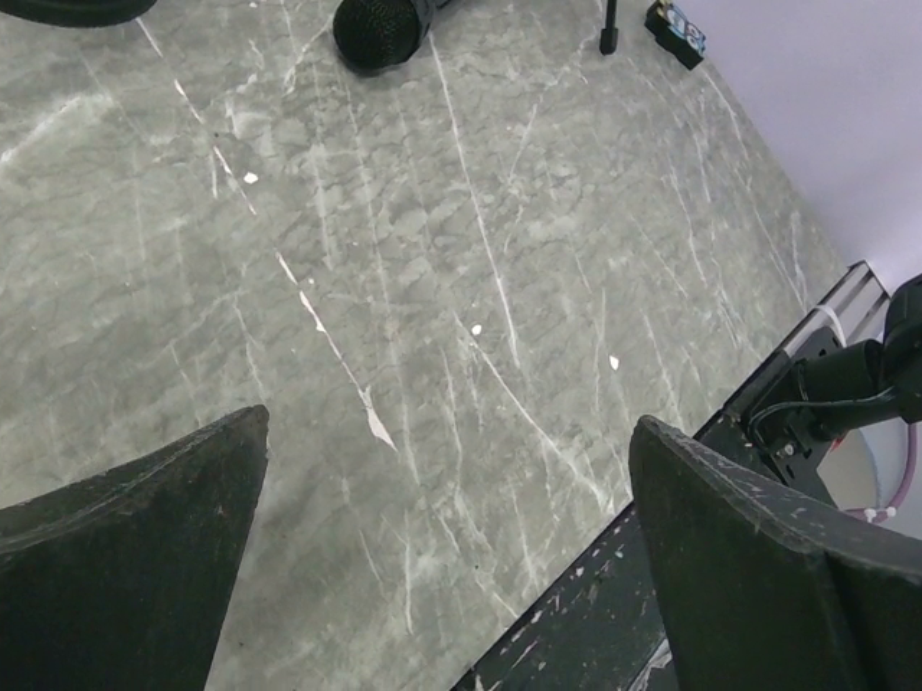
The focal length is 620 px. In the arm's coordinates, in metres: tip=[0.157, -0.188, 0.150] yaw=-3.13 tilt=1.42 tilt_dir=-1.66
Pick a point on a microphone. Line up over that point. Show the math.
Microphone: at (382, 28)
Going straight down, the gripper lands at: (269, 530)
Error right in the picture ≈ 0.002 m
Error up in the picture ≈ 0.270 m
Picture right, in the arm's axes = (cos(yaw), sin(yaw)) = (cos(-3.13), sin(-3.13)) = (-1.000, -0.012)
Picture up, in the arm's axes = (-sin(yaw), cos(yaw)) = (0.012, -1.000)
Move = error right × picture right + error up × picture up = 0.002 × (-1.000, -0.012) + 0.270 × (0.012, -1.000) = (0.001, -0.270) m
New position = tip + move = (0.157, -0.188) + (0.001, -0.270) = (0.158, -0.458) m
Length of the move = √(0.001² + (-0.270)²) = 0.270 m
Lined up to begin with (within 0.02 m)? 0.270 ≥ 0.02, so no
